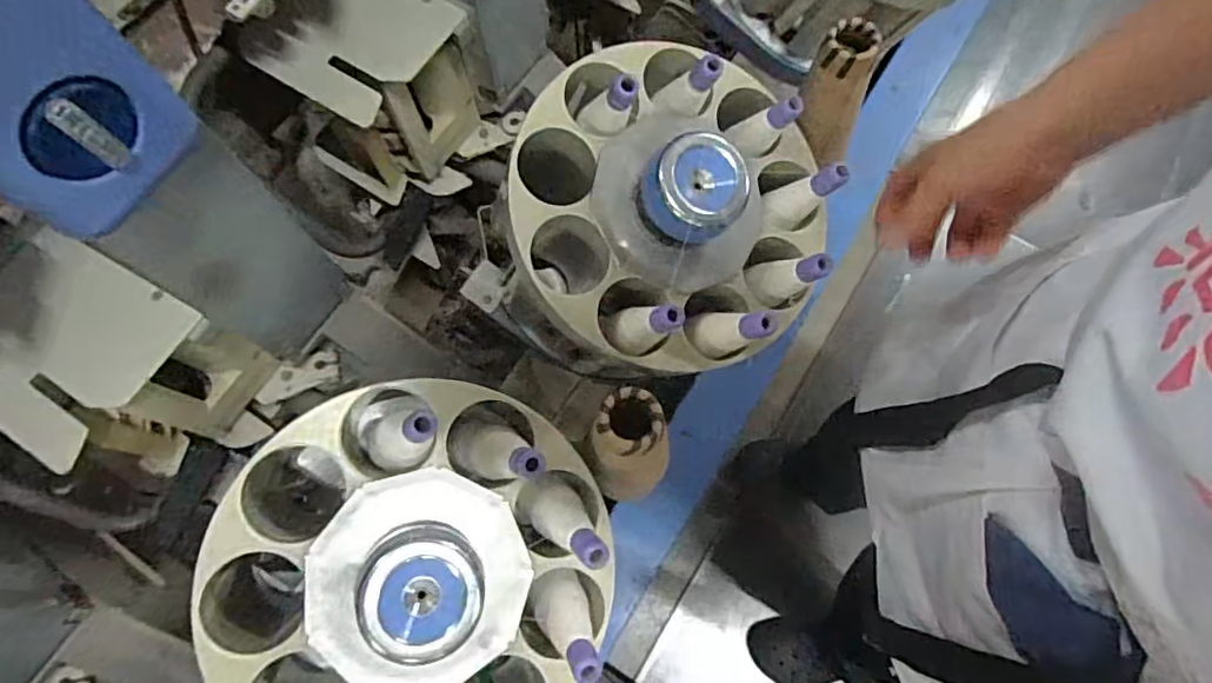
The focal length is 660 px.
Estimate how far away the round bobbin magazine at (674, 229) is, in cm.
50.1
